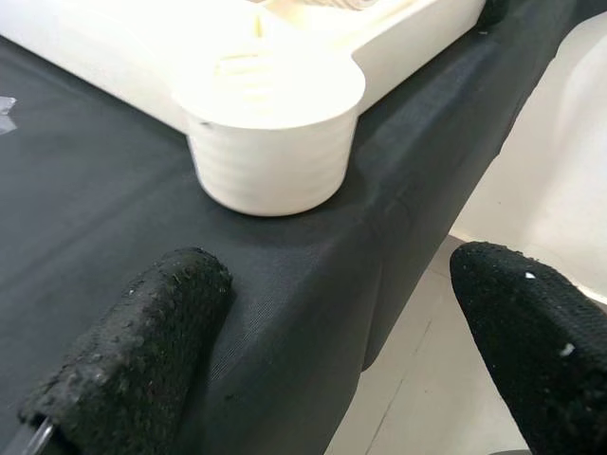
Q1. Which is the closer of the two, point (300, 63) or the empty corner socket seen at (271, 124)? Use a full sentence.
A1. Between point (300, 63) and the empty corner socket seen at (271, 124), the lens is nearest to the empty corner socket seen at (271, 124).

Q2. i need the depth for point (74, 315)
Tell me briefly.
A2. The z-distance from the camera to point (74, 315) is 105 mm.

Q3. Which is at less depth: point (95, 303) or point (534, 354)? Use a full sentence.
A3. Checking point (95, 303) against point (534, 354), the one with less depth is point (534, 354).

